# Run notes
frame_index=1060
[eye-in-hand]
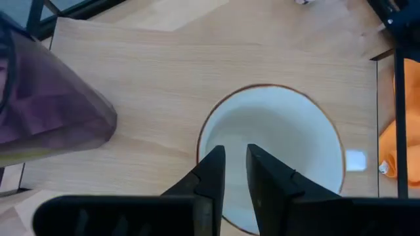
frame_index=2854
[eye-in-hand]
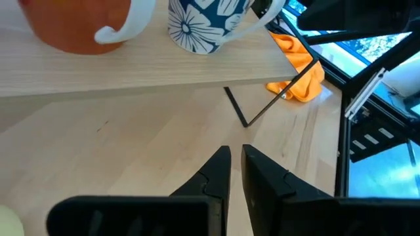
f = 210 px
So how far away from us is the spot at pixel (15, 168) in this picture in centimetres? 23.7 centimeters
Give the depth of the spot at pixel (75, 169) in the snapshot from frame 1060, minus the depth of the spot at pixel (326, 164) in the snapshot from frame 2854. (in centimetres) -20.4 centimeters
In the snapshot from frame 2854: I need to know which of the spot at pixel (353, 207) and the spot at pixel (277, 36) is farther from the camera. the spot at pixel (277, 36)
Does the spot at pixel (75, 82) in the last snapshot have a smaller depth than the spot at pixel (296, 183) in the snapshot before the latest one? nope
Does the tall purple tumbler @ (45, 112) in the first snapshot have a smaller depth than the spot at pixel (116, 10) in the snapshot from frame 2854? yep
